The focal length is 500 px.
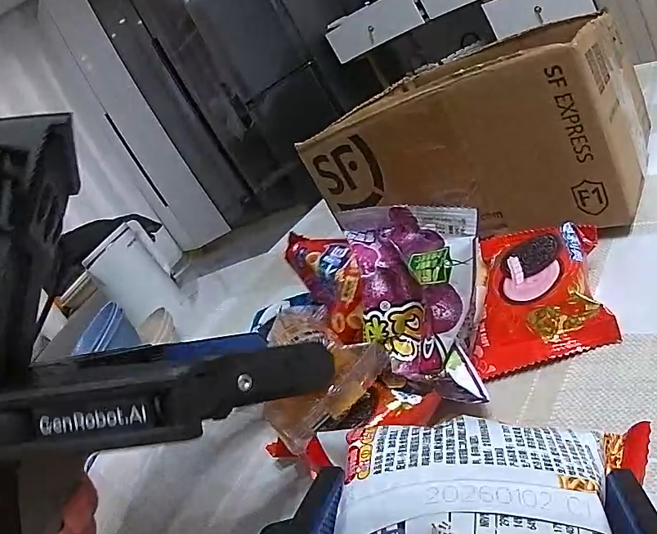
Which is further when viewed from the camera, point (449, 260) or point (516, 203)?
point (516, 203)

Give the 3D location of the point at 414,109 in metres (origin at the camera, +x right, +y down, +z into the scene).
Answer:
(0.047, -0.096, 0.292)

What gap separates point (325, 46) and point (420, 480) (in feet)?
8.424

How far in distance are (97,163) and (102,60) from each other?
0.838 meters

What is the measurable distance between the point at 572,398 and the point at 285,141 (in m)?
2.768

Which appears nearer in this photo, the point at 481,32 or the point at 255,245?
the point at 481,32

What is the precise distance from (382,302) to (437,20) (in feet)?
7.108

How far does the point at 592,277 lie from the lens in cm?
23.6

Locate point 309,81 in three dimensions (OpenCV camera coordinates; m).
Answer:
(-0.144, -0.936, 2.437)

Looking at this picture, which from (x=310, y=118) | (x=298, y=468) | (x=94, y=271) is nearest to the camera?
(x=298, y=468)

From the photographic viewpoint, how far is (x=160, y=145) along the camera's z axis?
3635mm

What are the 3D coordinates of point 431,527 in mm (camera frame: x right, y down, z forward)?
(19, 51, 89)

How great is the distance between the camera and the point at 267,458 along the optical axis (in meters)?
0.279

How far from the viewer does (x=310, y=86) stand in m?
2.449

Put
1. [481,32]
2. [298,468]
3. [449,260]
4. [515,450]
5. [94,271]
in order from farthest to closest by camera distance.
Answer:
[481,32], [94,271], [298,468], [449,260], [515,450]

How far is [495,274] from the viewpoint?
240mm

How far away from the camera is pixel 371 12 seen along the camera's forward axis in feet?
6.608

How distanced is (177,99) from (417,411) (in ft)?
11.308

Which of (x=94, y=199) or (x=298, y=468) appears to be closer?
(x=298, y=468)

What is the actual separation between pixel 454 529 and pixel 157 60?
11.732 feet

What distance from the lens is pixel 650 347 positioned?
175 mm

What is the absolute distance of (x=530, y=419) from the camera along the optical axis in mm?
185

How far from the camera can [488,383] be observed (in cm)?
21.7
